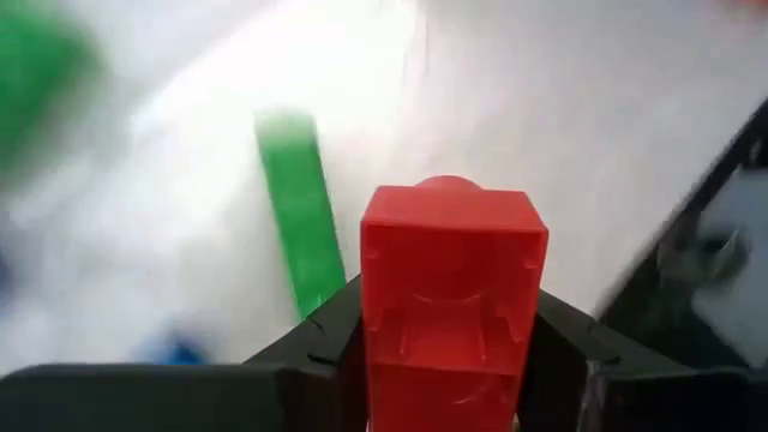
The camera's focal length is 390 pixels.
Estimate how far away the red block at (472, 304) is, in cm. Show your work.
Actual span ≈ 3.1 cm
Edge pixels: (363, 304), (535, 304)
Span in pixels = 535 - 363 = 172 px
Distance = focal length × actual span / span in pixels = 390 × 3.1 / 172 = 7.0 cm
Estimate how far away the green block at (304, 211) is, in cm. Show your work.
Actual span ≈ 3.2 cm
Edge pixels: (276, 217), (330, 206)
Span in pixels = √((330 - 276)² + (217 - 206)²) = 55 px
Distance = focal length × actual span / span in pixels = 390 × 3.2 / 55 = 22.7 cm
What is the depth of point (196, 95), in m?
0.22
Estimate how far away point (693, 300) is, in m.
0.36
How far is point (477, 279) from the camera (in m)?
0.07
